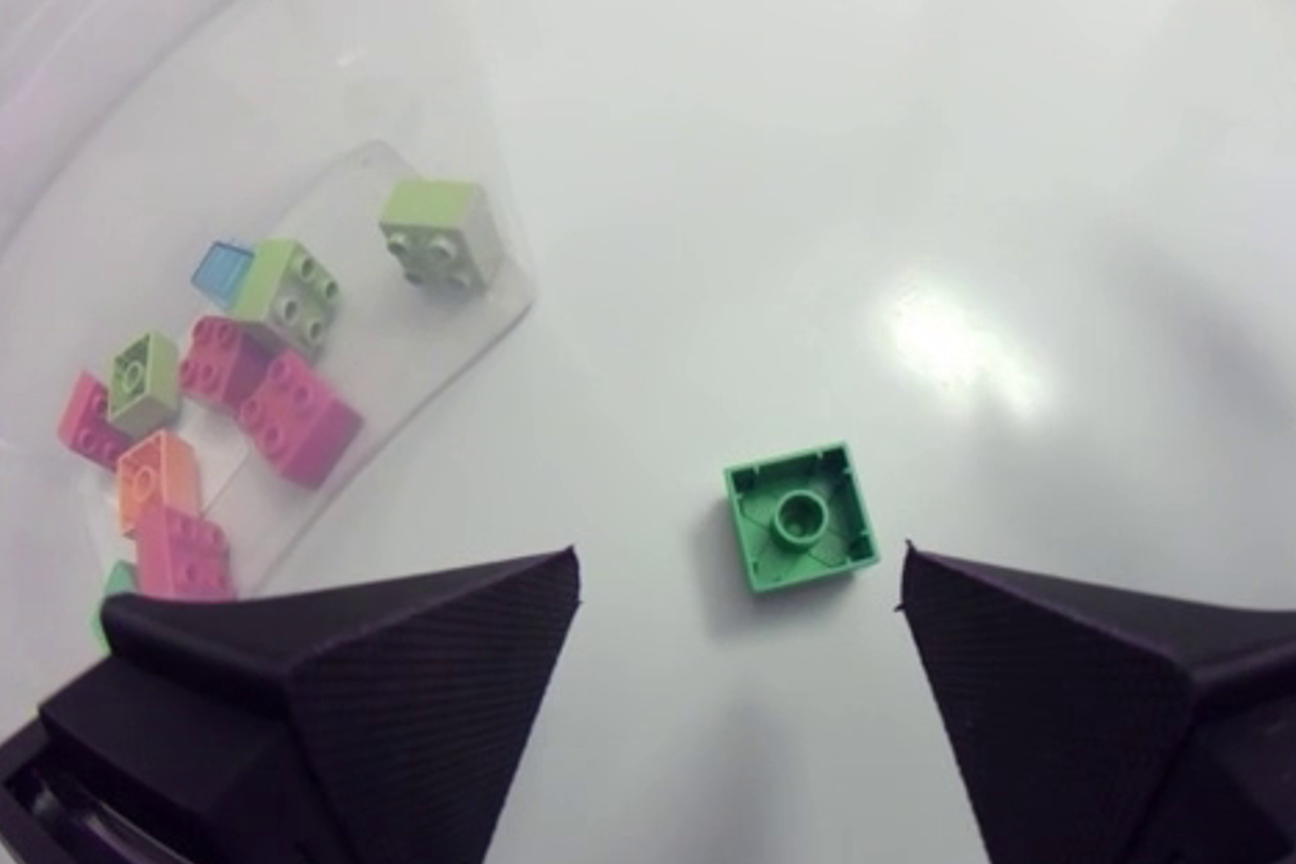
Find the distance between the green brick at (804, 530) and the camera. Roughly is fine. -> 16 centimetres
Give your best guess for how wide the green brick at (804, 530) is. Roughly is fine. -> 3 centimetres
